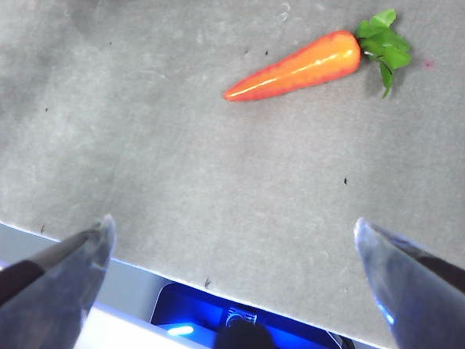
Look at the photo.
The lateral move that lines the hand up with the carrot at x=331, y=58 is three inches to the right.
